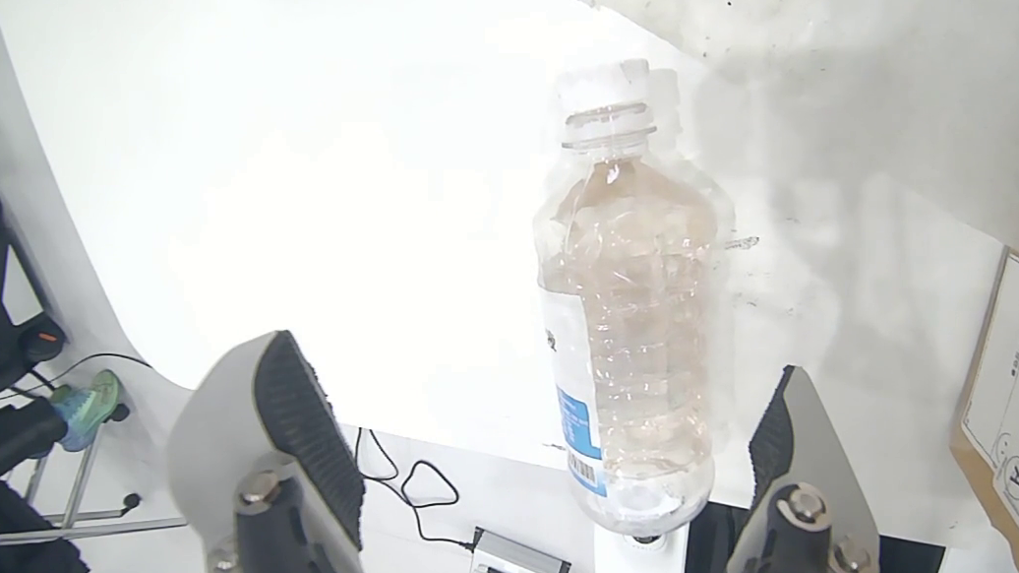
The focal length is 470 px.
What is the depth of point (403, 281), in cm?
25.2
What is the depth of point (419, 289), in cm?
25.2
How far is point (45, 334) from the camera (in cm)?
151.5
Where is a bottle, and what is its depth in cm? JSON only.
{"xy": [625, 239], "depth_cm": 15.4}
